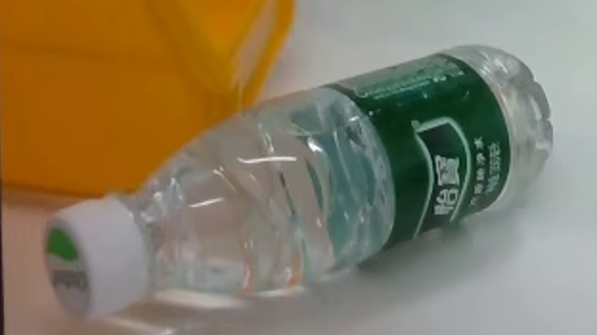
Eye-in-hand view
Let me know whether the bottle exceeds 2.7 centimetres in width.
yes

Compute the real length of the bottle. [cm] Number only.
17.6

Estimate how far from the lens the bottle is. [cm] Number only.
35.6

